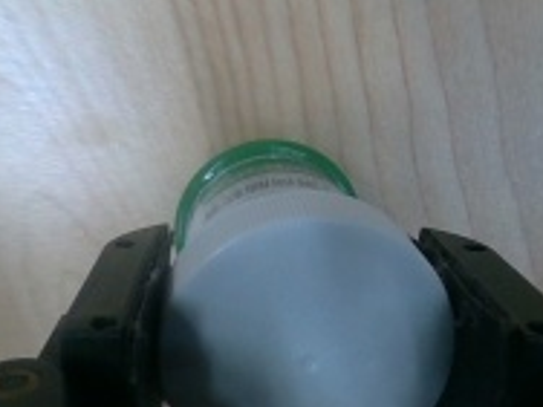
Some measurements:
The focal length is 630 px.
Is pixel [316, 382] further away from the camera than pixel [267, 137]? Yes or no?
=> no
How far is pixel [76, 88] from me, looking through this camera? Report lengths in millimeters.
=> about 144 mm
Between pixel [148, 267] and pixel [405, 47], which is at greater depth?
=> pixel [405, 47]
Straight-line distance, pixel [76, 88] to pixel [267, 137]? Report lengths in millimeters.
=> about 46 mm
What's the distance between pixel [148, 267] and pixel [365, 36]? Report lengths in millimeters.
=> about 83 mm
Give me the depth of pixel [365, 36]. Report lengths in millimeters.
=> about 147 mm
Is pixel [125, 93] nearer than 190 mm to the camera or not? Yes or no?
=> yes
